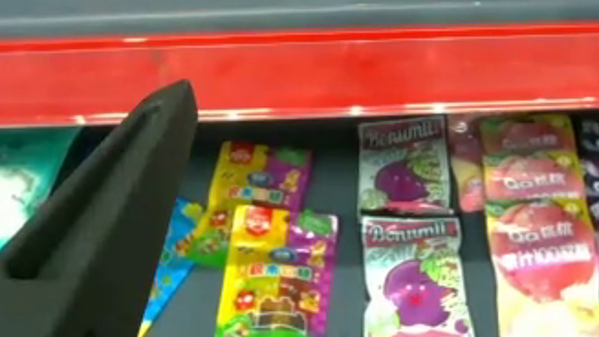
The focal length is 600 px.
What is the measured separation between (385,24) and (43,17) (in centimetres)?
15.7

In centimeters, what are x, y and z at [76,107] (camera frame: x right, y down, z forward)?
(-10.4, -3.0, 30.1)

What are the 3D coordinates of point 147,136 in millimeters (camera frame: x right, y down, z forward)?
(-26, -6, 108)

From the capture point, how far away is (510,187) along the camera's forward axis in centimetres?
65.4

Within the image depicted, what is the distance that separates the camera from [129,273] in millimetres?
96

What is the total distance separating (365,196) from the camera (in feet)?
2.275

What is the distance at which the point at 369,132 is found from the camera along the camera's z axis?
74.4 cm

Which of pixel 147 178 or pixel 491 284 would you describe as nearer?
pixel 147 178

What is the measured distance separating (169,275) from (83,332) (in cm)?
62.3

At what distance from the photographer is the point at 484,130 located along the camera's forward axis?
69.5cm

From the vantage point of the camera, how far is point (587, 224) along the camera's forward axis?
62.1 centimetres

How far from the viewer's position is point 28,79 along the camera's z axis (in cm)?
29.7

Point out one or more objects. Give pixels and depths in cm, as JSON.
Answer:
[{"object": "candy packs", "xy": [413, 244], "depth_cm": 64.6}]

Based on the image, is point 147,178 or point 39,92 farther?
point 39,92

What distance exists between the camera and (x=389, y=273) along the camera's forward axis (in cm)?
62.8

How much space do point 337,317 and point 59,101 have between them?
0.406m

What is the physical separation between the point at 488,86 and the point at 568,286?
0.416 metres

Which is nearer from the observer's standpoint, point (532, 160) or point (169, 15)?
point (169, 15)
